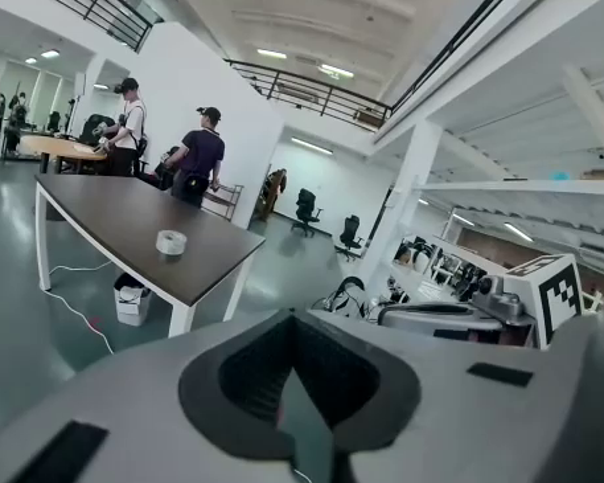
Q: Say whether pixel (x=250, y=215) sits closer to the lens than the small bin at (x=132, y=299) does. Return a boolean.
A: False
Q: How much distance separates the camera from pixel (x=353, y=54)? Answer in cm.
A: 507.3
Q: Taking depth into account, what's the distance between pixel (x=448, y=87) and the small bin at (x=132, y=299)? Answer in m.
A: 3.086
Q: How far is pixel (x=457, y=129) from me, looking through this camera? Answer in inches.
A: 82.8
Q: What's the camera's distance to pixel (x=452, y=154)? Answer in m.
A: 2.528
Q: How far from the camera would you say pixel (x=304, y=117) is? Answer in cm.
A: 419.0
